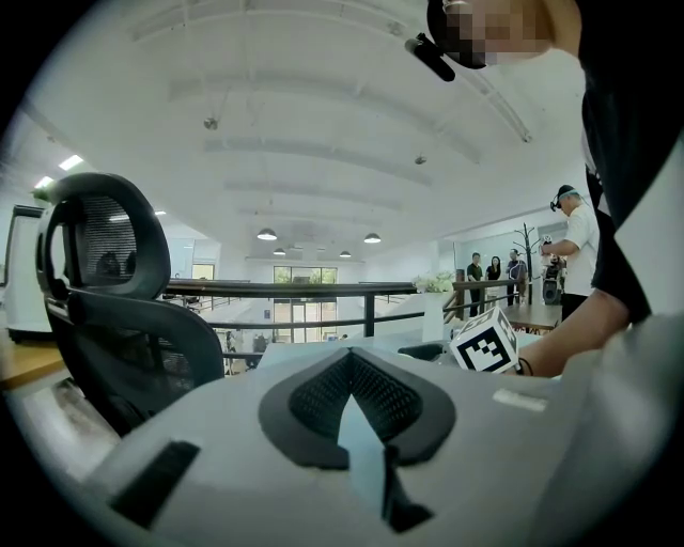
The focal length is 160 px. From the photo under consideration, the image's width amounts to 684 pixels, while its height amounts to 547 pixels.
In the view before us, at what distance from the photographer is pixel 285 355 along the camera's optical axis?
0.57 metres

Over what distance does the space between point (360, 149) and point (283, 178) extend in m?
2.19

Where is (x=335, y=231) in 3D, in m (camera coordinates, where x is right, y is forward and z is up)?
(-0.579, 6.532, 1.759)

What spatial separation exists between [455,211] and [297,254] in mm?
5894

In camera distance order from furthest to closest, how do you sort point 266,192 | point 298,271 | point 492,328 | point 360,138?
1. point 298,271
2. point 266,192
3. point 360,138
4. point 492,328

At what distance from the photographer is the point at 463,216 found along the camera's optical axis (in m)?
3.29

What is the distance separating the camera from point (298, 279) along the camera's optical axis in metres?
6.59

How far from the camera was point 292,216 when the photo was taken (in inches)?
215.61

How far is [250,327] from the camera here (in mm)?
818

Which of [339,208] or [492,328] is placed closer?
[492,328]

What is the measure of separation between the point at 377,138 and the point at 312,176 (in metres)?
1.95

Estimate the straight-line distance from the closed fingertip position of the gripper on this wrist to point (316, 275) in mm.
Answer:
6820

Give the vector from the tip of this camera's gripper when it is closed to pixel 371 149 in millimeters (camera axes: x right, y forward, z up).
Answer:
(465, 2805, 2710)

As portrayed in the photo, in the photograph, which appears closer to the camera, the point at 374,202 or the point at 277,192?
the point at 277,192

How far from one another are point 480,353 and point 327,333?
7.48m

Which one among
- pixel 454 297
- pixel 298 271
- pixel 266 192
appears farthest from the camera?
pixel 298 271

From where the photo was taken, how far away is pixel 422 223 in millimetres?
4606

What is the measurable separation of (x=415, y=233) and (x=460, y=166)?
2.39 meters

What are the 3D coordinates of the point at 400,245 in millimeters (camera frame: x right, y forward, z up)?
(1839, 5604, 1026)

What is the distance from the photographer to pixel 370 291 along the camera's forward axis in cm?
101.2

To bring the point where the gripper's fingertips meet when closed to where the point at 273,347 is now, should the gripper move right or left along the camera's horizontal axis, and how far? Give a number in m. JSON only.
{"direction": "left", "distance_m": 0.338}

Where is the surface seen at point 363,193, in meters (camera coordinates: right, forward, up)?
(0.455, 4.647, 2.457)

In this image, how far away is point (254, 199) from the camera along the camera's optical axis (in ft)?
14.35

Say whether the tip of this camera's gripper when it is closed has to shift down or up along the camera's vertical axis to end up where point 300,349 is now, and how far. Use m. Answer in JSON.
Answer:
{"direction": "down", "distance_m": 0.276}

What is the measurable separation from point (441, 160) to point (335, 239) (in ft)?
15.80

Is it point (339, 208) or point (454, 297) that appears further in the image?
point (339, 208)

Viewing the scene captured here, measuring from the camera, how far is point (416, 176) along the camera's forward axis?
3.73 m
